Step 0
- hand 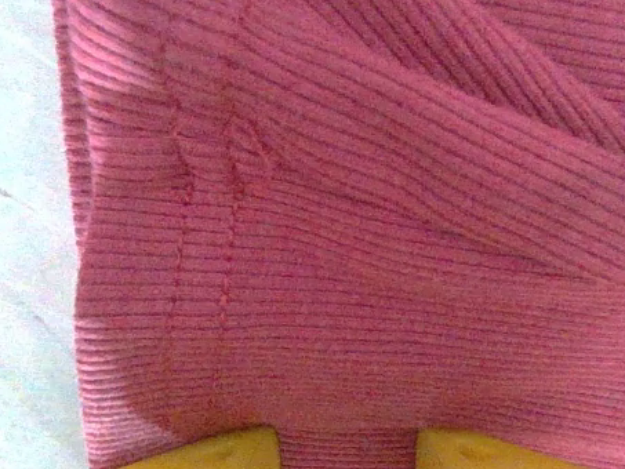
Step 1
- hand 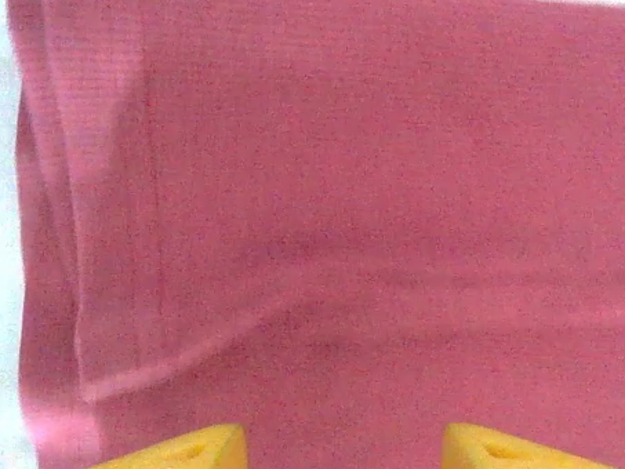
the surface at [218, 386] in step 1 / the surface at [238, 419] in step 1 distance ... 0.011 metres
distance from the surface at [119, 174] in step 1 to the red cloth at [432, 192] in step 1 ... 0.071 metres
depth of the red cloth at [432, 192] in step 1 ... 0.125 metres
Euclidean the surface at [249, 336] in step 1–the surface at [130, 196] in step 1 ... 0.043 metres
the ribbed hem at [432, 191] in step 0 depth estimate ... 0.070 metres
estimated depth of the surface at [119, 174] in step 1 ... 0.122 metres
